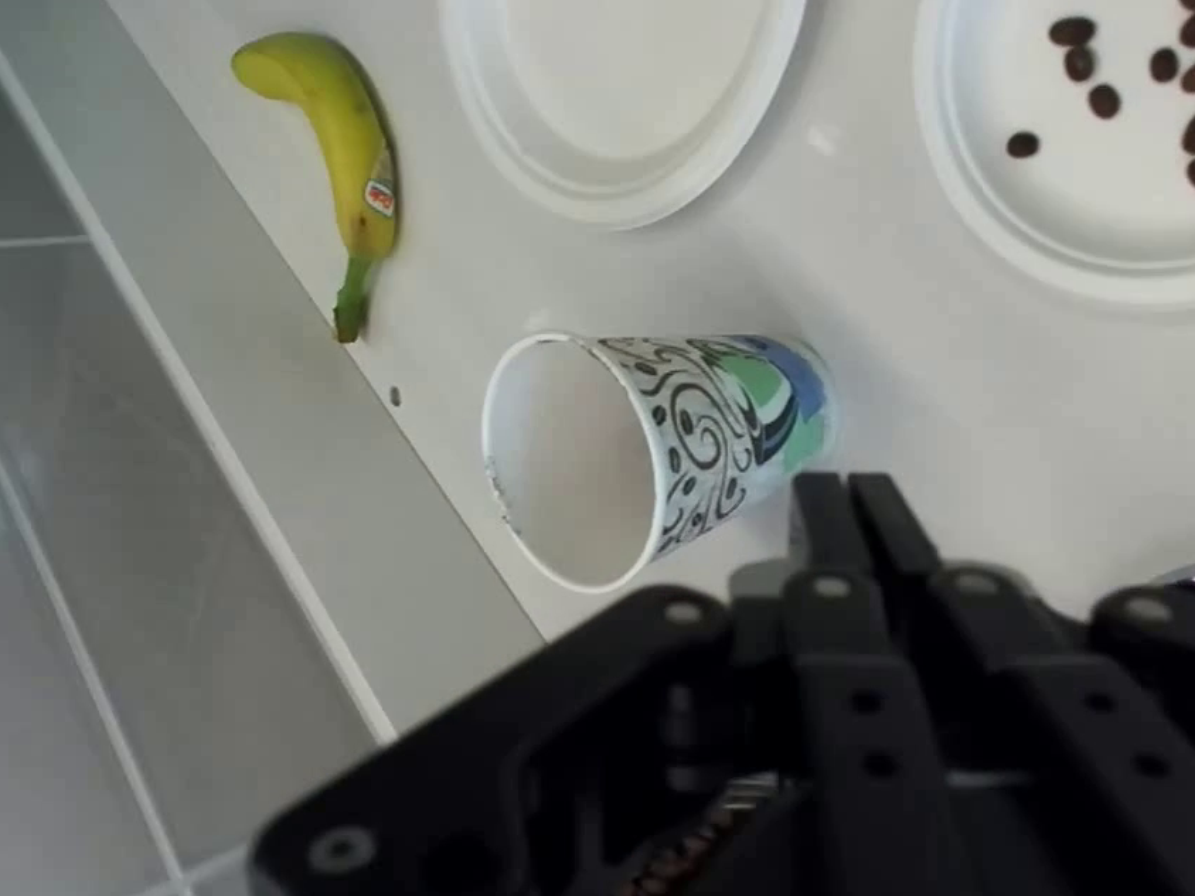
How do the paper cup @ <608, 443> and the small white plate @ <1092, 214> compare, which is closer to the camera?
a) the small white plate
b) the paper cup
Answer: a
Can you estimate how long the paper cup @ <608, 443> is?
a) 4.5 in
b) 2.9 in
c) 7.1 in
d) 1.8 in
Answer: a
